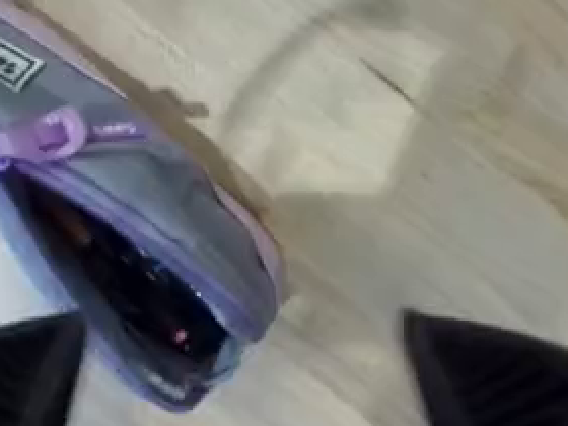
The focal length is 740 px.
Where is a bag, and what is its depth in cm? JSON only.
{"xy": [88, 195], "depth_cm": 27.4}
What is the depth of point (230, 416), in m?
0.39
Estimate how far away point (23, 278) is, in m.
0.39
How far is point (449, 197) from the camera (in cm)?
33.9
